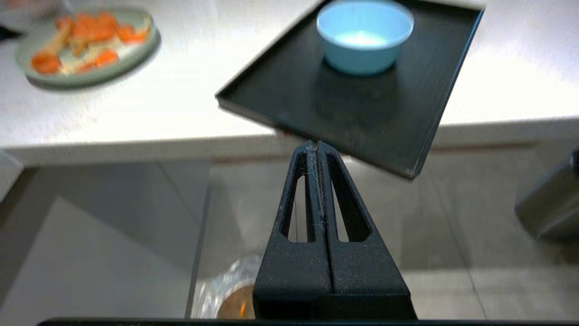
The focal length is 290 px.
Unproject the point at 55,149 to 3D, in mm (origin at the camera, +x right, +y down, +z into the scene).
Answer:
(-273, -22, 345)

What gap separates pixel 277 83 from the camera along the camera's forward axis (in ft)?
1.234

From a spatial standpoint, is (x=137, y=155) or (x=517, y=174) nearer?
(x=137, y=155)

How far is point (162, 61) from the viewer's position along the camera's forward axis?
427mm

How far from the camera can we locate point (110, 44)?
429 millimetres

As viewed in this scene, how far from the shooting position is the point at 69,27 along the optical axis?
0.450 meters

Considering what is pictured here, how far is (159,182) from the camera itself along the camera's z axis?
2.458 ft

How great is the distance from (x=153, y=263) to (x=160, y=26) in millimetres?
523

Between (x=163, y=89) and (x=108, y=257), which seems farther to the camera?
(x=108, y=257)

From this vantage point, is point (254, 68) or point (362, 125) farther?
point (254, 68)

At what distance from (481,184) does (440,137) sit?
42.17 inches

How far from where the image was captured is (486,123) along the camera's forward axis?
0.338m

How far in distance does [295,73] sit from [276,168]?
3.036 ft

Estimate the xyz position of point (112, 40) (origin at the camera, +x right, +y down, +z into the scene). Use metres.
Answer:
(-0.260, -0.190, 0.435)

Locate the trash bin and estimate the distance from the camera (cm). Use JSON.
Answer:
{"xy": [226, 294], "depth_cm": 73.1}

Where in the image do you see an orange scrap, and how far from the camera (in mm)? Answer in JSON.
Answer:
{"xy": [243, 309], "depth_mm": 805}

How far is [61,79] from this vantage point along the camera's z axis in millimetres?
384

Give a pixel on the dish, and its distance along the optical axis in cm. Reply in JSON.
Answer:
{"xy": [364, 35], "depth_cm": 42.2}

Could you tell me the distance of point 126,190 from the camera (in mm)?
611

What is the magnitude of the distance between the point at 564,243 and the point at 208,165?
134.5 cm
